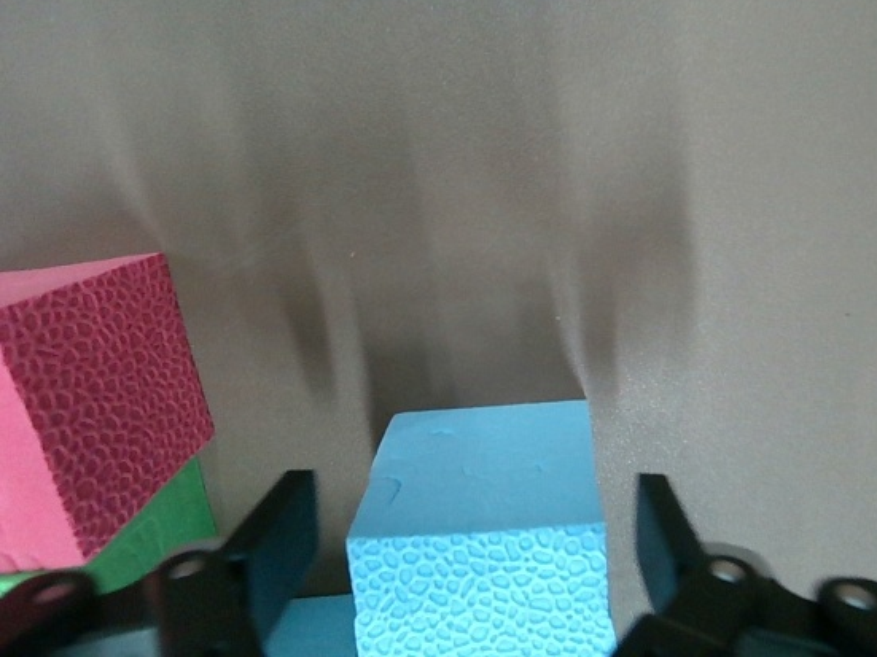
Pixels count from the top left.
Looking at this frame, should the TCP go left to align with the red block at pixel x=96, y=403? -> yes
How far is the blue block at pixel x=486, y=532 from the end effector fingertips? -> 0.040 metres
